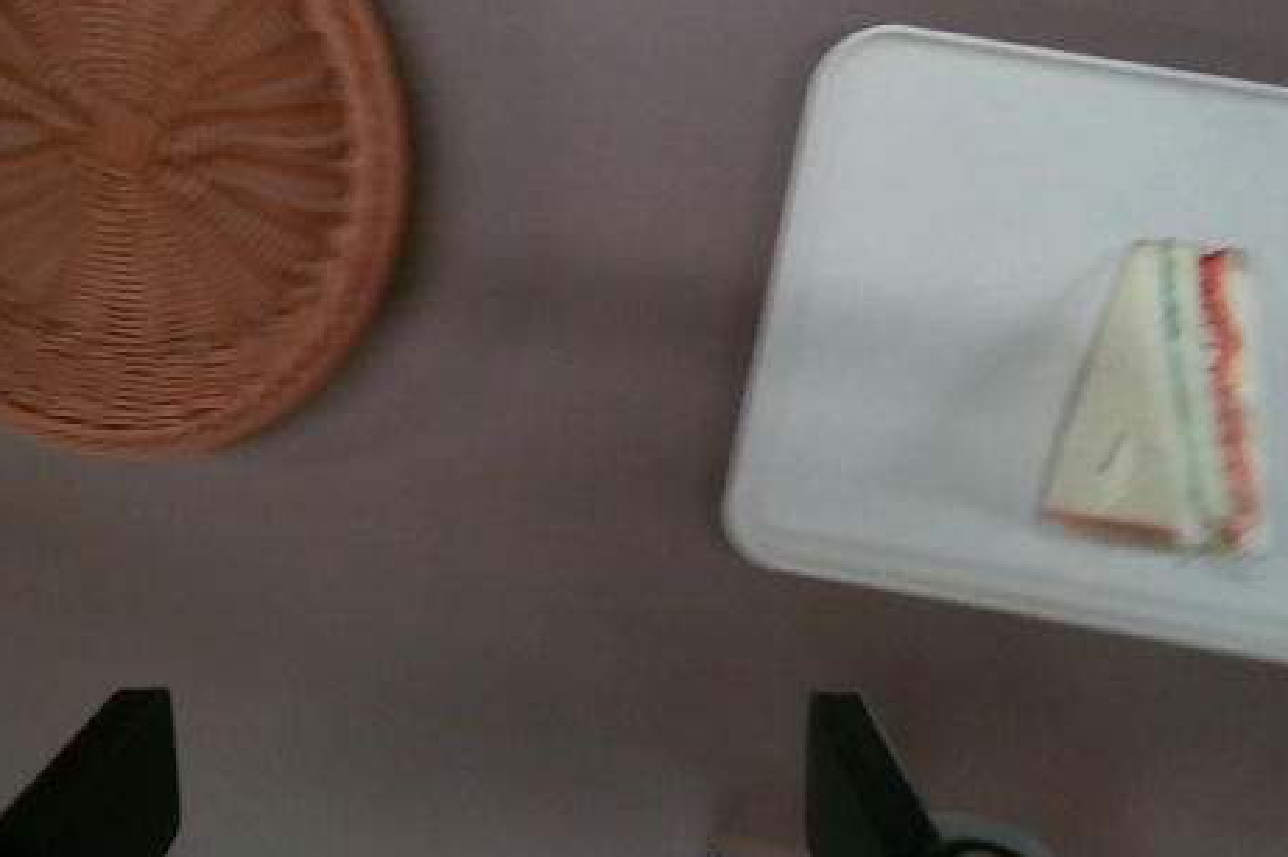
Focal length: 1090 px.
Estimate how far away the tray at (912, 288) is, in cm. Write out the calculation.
Actual size ≈ 27.0 cm
Edge pixels: (1088, 625), (1175, 71)
Size in the image = √((1175 − 1088)² + (625 − 71)²) = 561 px
Distance = focal length × actual size ÷ size in the image = 1090 × 27.0 ÷ 561 = 52.5 cm
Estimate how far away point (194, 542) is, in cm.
58.9
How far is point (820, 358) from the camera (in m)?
0.524
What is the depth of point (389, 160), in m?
0.462
